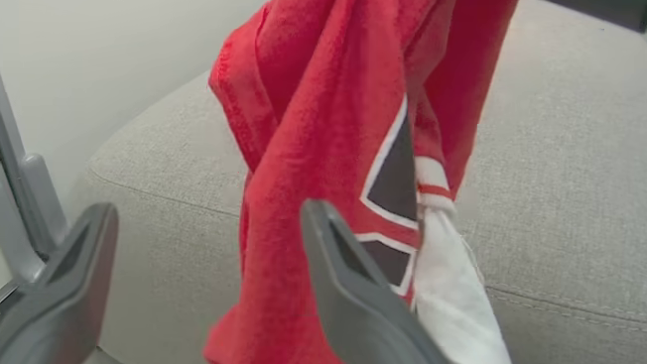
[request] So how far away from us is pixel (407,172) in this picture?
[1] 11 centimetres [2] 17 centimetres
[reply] [2]
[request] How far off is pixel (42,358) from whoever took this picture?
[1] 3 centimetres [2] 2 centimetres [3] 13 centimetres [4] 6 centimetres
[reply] [4]
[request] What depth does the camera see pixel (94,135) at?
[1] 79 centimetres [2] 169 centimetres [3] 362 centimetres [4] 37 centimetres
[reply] [1]
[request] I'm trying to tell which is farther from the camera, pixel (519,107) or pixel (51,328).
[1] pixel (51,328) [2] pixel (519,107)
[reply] [2]
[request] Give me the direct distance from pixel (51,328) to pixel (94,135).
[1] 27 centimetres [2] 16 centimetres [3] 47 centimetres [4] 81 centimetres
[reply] [4]
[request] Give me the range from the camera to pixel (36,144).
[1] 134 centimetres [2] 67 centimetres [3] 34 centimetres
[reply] [2]
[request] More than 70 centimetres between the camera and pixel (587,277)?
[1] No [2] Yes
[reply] [1]
